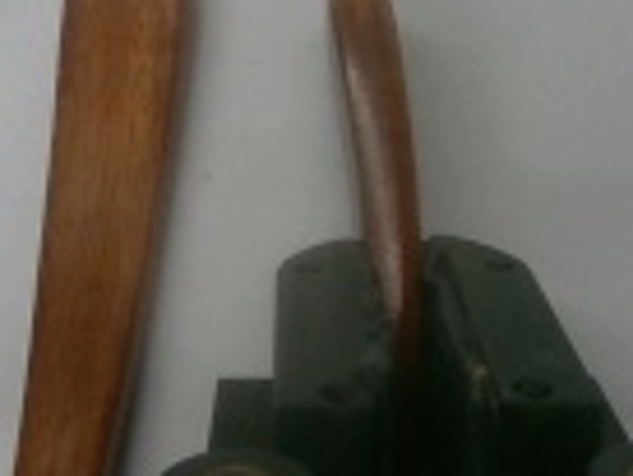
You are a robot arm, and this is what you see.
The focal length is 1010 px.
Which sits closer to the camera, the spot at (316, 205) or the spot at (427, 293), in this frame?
the spot at (427, 293)
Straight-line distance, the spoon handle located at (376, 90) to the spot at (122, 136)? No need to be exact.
approximately 3 cm
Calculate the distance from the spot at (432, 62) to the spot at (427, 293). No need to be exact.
approximately 4 cm
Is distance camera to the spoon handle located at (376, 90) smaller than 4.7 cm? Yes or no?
no
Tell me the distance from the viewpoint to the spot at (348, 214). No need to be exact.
approximately 12 cm
